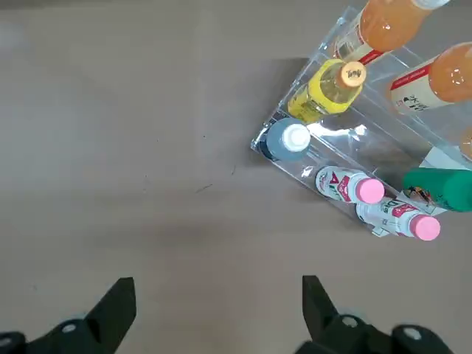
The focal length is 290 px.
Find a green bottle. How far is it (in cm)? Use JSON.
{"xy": [445, 188], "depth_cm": 43.1}
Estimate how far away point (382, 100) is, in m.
0.430
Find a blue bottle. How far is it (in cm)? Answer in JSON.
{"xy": [285, 141], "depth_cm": 40.7}
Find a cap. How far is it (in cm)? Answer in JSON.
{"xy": [369, 189], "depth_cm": 43.5}
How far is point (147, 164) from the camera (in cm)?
62.5
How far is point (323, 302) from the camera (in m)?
0.111
